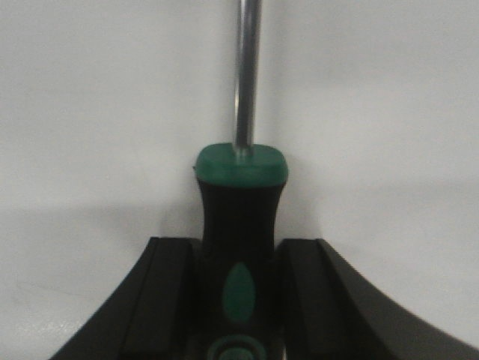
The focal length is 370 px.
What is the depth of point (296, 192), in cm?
12.6
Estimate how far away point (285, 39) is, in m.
0.102
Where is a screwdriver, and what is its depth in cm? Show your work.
Location: (242, 174)
Opposite edges: (197, 180), (286, 180)
Size in the image = 286 - 197 = 89 px
Physical size: about 2.3 cm
Depth = focal length * physical size / size in the image = 370 * 2.3 / 89 = 9.6 cm
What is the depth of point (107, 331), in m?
0.070
